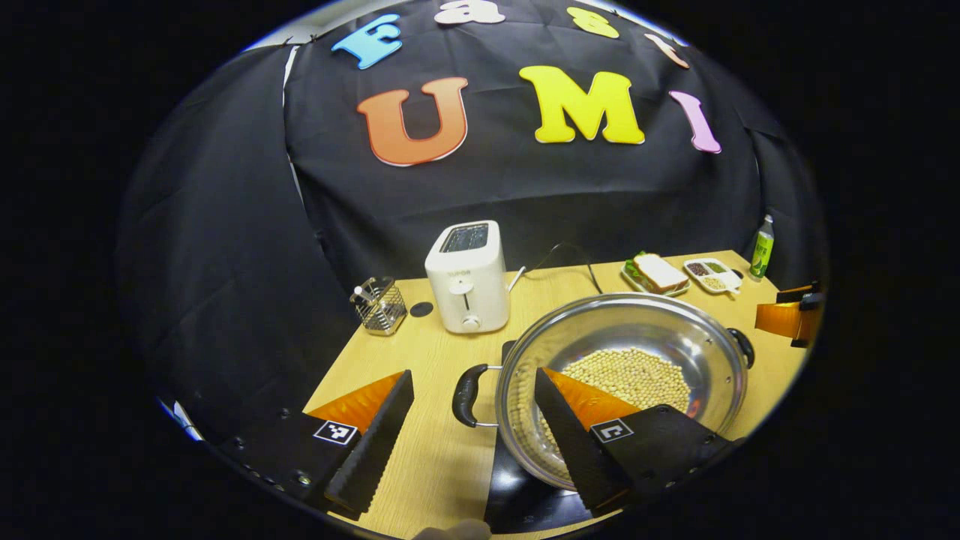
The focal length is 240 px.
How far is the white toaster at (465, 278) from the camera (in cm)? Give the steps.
Real span ≈ 10.9 cm
Endpoints: (431, 284), (505, 273)
Span in the image = √((505 - 431)² + (284 - 273)²) = 75 px
Distance = focal length × real span / span in the image = 240 × 10.9 / 75 = 34.9 cm
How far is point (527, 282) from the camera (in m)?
0.527
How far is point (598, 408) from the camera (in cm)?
8.7
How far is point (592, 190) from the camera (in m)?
0.534
